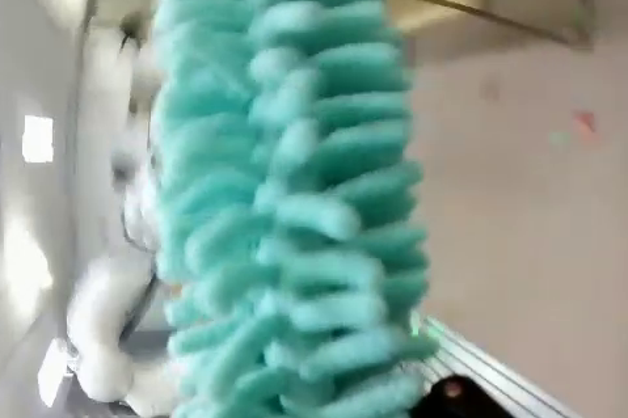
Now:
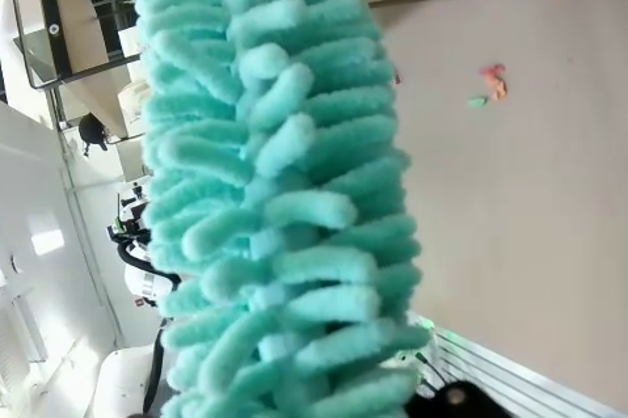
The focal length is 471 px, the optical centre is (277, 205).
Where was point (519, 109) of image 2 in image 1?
[601, 155]
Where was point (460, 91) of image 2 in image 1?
[550, 125]
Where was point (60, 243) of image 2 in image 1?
[49, 156]
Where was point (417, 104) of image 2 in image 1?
[501, 124]
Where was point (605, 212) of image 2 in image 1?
out of view
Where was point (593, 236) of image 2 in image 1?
out of view
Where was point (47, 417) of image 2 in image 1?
out of view
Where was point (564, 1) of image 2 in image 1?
out of view
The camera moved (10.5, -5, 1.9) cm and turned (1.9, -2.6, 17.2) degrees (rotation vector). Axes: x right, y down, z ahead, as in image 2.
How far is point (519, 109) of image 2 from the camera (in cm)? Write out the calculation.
Match in image 1: (601, 155)
Lens distortion: too large to triangulate
Depth ≈ 35.4 cm
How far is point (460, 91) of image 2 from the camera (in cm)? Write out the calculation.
Match in image 1: (550, 125)
Lens distortion: too large to triangulate
Depth ≈ 42.5 cm
